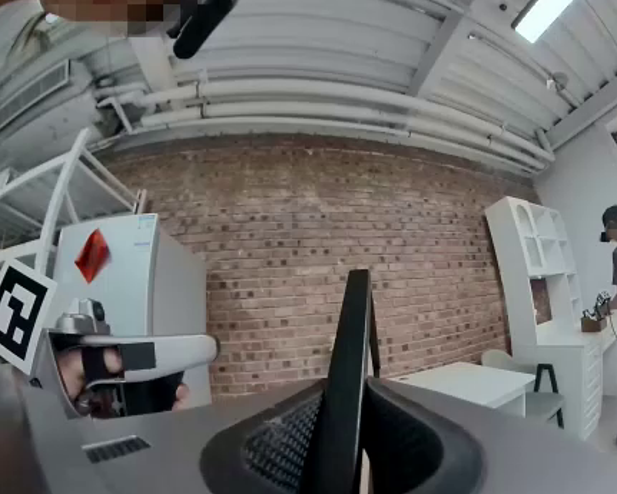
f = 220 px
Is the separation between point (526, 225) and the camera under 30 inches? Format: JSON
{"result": false}
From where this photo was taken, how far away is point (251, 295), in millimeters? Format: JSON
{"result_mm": 1320}
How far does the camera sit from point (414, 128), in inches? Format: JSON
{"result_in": 64.0}
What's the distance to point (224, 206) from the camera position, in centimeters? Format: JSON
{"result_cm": 150.7}
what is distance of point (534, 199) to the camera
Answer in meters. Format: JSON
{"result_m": 1.858}
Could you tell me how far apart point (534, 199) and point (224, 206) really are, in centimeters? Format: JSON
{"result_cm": 342.9}
